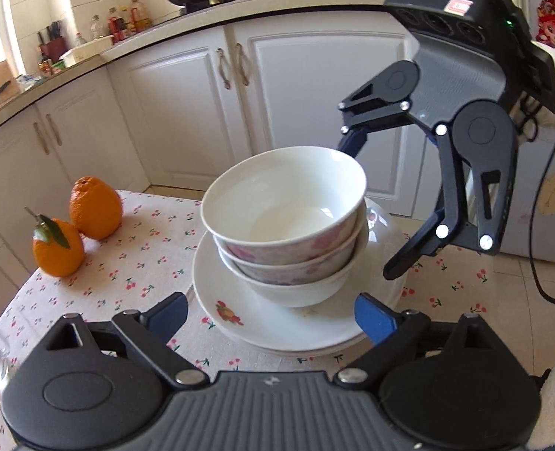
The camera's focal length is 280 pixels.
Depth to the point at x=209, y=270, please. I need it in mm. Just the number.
235
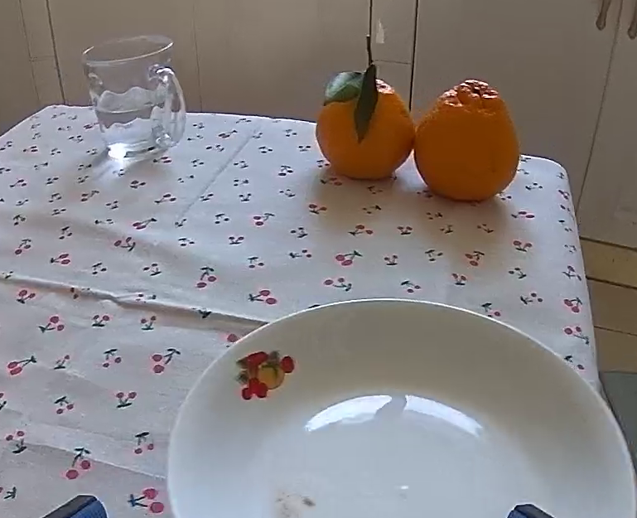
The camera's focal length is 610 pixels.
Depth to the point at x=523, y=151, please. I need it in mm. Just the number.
1203
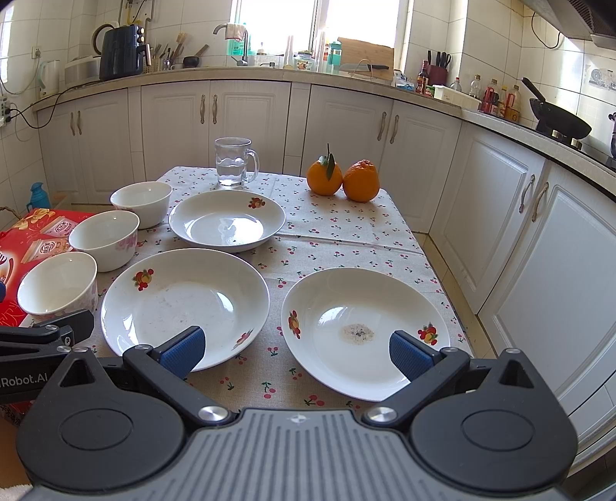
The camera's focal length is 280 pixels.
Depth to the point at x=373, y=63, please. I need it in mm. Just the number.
1325
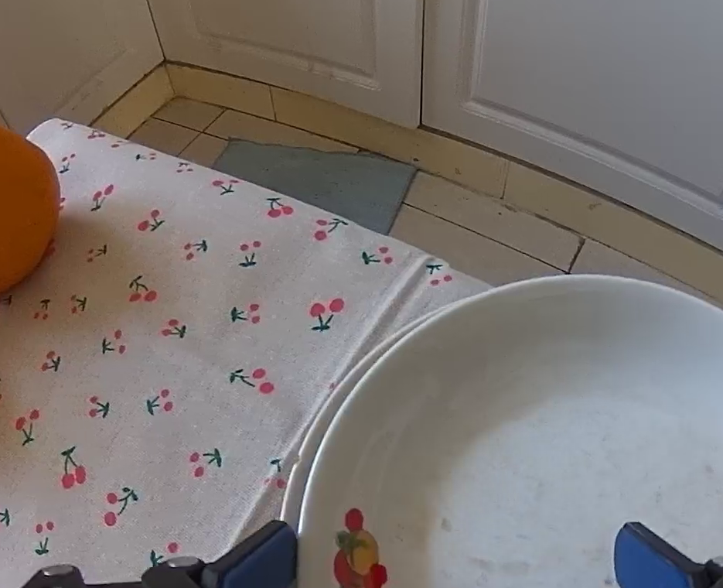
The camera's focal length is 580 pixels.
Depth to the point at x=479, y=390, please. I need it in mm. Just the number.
181
